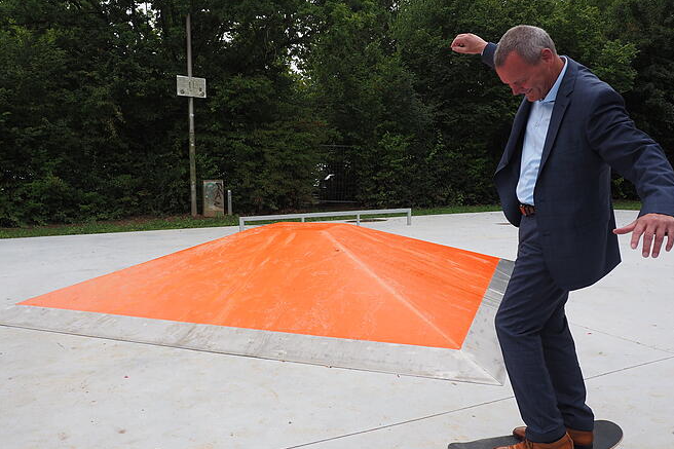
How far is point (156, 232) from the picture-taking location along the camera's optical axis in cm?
1045

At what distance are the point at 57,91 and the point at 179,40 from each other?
333 cm

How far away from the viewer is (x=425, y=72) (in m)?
18.0

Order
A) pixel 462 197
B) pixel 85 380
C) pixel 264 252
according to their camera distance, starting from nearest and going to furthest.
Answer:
pixel 85 380 → pixel 264 252 → pixel 462 197

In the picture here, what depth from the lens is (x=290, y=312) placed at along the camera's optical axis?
3601 mm

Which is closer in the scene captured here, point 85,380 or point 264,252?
point 85,380

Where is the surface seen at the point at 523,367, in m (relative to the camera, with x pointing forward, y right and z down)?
(1.92, 0.67, 0.52)

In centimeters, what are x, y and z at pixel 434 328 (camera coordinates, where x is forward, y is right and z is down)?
(328, 60, 64)

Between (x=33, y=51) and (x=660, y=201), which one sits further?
(x=33, y=51)

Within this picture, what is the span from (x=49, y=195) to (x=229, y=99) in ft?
16.8

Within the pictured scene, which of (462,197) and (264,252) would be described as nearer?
(264,252)

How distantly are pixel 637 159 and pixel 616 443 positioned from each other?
113 centimetres

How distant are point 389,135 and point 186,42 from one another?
6.38 m

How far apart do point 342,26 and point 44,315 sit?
1292 centimetres

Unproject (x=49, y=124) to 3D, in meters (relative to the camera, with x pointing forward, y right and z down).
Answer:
(12.38, -6.74, -2.34)

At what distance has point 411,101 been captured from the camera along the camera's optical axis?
16.5 meters

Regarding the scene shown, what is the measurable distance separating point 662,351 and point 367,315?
1.85 metres

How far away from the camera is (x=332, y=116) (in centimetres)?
1634

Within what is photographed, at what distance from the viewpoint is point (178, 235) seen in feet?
32.3

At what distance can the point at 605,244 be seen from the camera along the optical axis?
1.84 meters

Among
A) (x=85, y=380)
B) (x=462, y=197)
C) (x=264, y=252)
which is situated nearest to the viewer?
(x=85, y=380)

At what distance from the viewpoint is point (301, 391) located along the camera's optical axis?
2726 mm

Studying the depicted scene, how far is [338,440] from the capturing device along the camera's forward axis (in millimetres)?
2238
